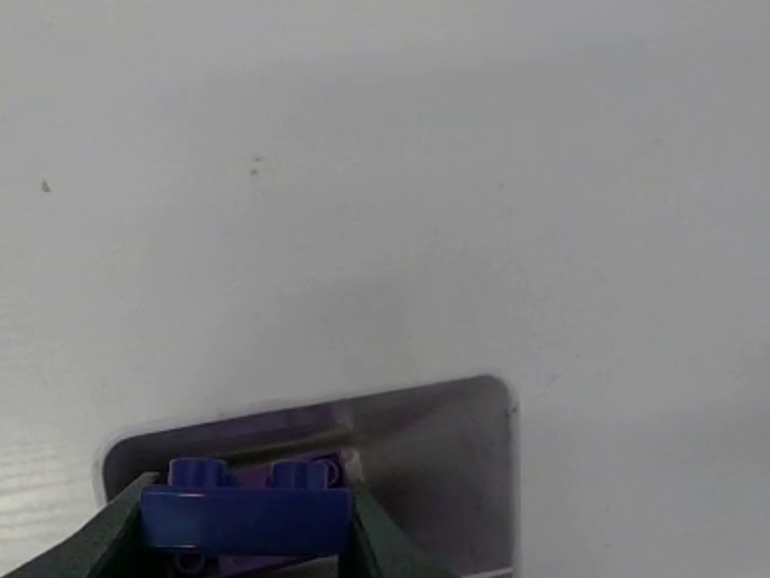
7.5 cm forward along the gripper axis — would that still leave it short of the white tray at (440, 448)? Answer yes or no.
no
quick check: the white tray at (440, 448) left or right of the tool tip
right
